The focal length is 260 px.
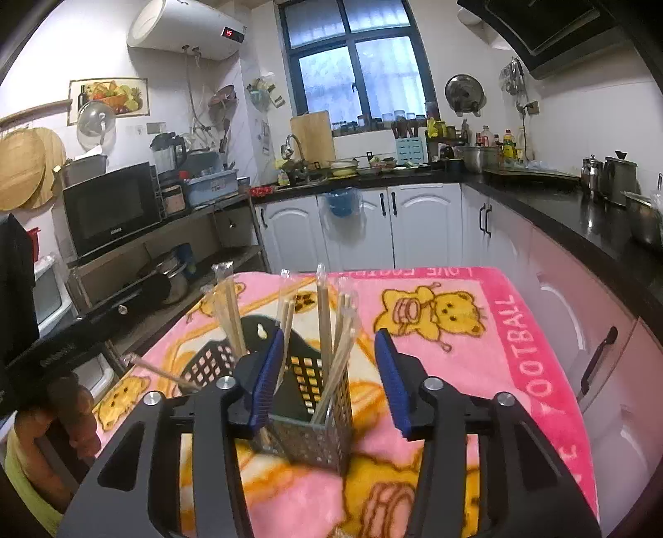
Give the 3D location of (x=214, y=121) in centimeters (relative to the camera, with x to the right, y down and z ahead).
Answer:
(-88.2, -115.9, 155.9)

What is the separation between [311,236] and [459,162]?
104.7 centimetres

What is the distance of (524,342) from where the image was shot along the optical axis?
1.033ft

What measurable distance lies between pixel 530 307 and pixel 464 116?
1.593 m

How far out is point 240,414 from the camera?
6.5 centimetres

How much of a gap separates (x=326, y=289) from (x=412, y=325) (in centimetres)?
28.3

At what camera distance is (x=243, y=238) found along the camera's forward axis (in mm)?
1679

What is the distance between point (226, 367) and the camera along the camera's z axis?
29.2 cm

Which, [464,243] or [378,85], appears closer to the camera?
[464,243]

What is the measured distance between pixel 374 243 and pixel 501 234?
32.84 inches

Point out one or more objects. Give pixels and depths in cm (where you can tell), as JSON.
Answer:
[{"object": "dark worktop", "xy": [550, 203]}, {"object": "pink blanket", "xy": [476, 356], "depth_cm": 32.7}, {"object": "dark perforated utensil basket", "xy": [311, 439], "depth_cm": 18.9}]

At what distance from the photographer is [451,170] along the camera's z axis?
1.357 metres

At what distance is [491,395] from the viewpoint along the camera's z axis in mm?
254

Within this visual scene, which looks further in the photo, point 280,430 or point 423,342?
point 423,342

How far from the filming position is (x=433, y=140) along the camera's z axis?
1.491 meters

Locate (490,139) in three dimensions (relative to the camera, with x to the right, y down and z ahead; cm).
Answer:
(95.9, -78.6, 113.7)

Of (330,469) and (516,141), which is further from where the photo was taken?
(516,141)

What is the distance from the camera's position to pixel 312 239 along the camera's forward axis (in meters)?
1.568
